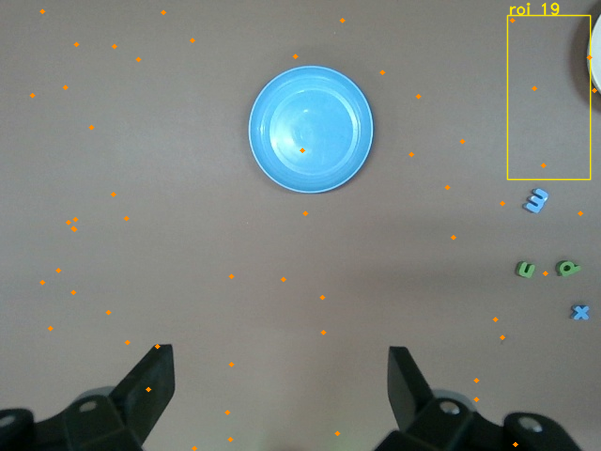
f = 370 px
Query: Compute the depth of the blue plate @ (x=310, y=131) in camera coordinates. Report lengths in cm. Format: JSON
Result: {"value_cm": 60.4}
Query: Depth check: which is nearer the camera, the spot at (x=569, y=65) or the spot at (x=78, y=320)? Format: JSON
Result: {"value": "spot at (x=569, y=65)"}
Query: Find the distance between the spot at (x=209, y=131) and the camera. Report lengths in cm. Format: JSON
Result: {"value_cm": 61.4}
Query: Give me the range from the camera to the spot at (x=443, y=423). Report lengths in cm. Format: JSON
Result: {"value_cm": 9.8}
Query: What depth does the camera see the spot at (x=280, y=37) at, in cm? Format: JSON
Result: {"value_cm": 58.9}
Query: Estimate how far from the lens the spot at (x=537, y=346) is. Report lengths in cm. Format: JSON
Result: {"value_cm": 64.2}
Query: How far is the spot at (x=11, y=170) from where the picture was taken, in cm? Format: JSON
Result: {"value_cm": 63.8}
